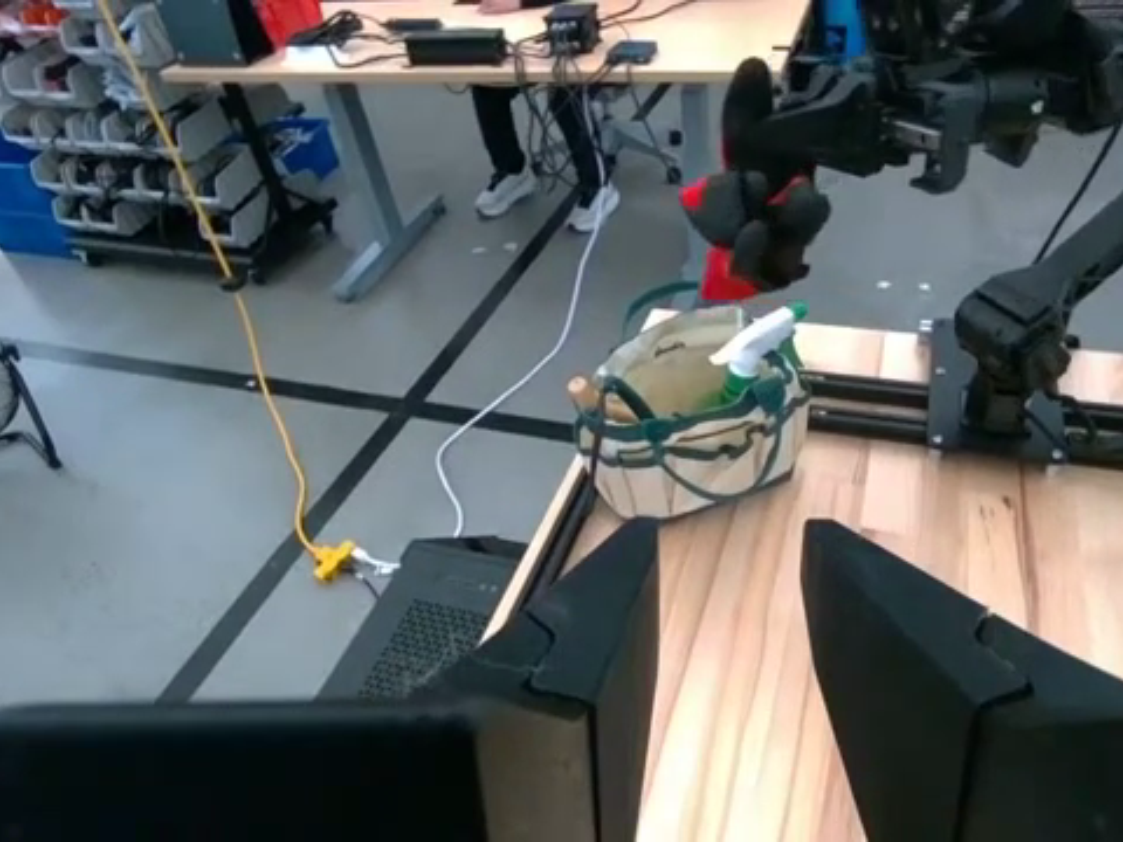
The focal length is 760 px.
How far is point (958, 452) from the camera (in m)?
0.741
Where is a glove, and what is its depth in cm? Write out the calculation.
Position in the image: (756, 206)
Edges: (730, 82), (772, 288)
Span in pixels = sqrt((772 - 730)^2 + (288 - 82)^2) = 210 px
True span ≈ 12.4 cm
Distance from the camera = focal length * true span / span in pixels = 760 * 12.4 / 210 = 44.9 cm
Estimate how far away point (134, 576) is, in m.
1.809
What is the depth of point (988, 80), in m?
0.466
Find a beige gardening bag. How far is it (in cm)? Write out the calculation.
Position in the image: (684, 459)
Edges: (591, 459), (796, 368)
Span in pixels = sqrt((796 - 591)^2 + (459 - 368)^2) = 224 px
True span ≈ 19.1 cm
Distance from the camera = focal length * true span / span in pixels = 760 * 19.1 / 224 = 64.8 cm
